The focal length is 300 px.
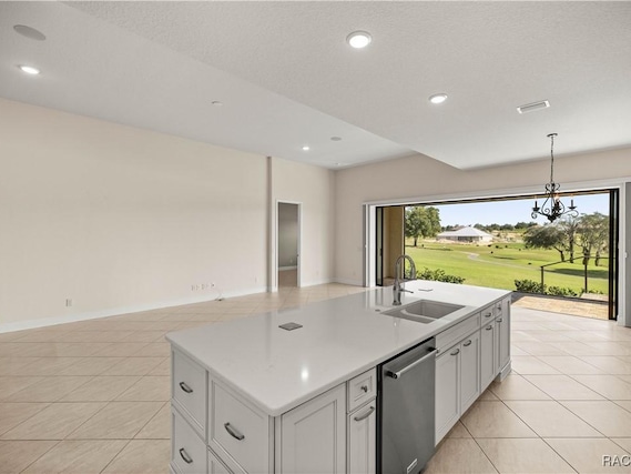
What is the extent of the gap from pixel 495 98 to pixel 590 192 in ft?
11.4

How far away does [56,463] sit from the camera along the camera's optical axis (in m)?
1.81

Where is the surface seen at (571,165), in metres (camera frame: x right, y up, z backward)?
(4.07, 1.13, -4.49)

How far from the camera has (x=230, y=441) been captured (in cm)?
110

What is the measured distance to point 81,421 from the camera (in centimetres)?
219

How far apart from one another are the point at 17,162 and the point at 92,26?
2748 millimetres

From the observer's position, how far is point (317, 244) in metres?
7.63

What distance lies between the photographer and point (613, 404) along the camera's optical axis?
2250 millimetres

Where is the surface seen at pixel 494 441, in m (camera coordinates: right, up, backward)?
(1.17, -1.33, -1.88)

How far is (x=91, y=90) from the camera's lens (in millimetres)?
3622

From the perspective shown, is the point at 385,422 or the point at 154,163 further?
the point at 154,163

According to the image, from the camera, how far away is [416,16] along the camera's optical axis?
5.50 ft

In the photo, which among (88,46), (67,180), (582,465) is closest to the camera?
(582,465)

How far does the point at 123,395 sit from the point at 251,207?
440cm

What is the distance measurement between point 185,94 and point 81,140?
207 cm

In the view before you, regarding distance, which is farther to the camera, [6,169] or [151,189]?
[151,189]

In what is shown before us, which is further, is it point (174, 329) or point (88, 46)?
point (174, 329)

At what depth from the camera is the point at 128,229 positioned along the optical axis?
4.93m

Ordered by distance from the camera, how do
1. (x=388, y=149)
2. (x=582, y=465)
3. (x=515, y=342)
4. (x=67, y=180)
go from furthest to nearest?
(x=388, y=149)
(x=67, y=180)
(x=515, y=342)
(x=582, y=465)

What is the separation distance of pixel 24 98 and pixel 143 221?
80.8 inches

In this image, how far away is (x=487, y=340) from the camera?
7.31ft

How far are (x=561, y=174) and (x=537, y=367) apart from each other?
132 inches

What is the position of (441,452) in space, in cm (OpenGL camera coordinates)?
(78, -132, -178)
